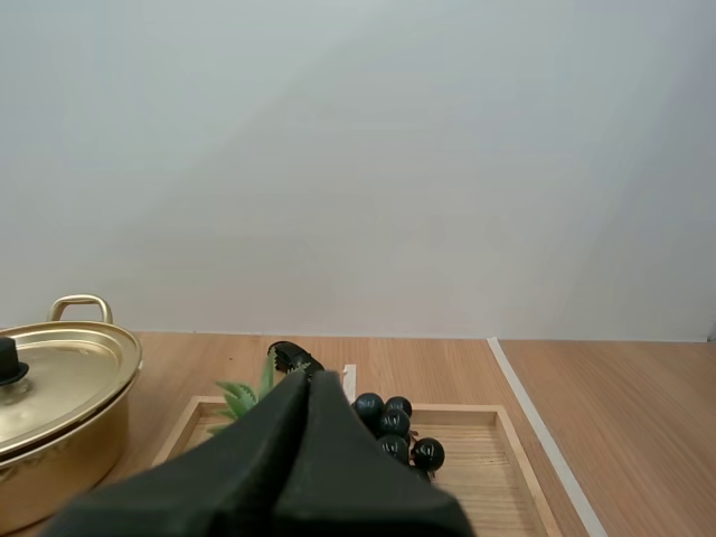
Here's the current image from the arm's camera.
Of the point at (621, 299) and the point at (640, 387), the one nearer the lens is the point at (640, 387).
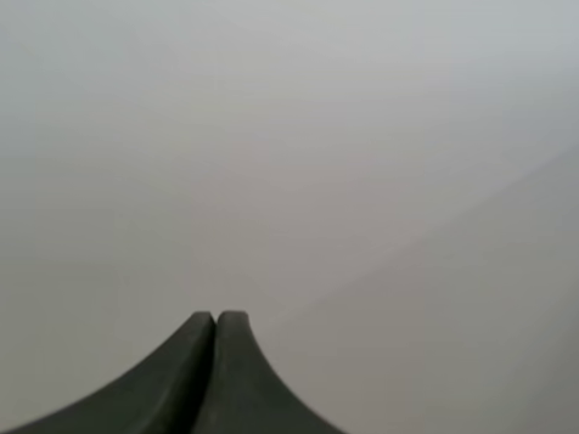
Of the point at (367, 322) and the point at (122, 60), the one nearer the lens is the point at (122, 60).
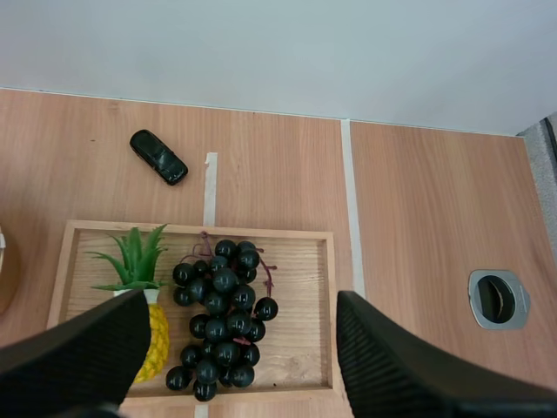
Of the point at (469, 227) and the point at (48, 21), the one nearer the lens is the point at (48, 21).
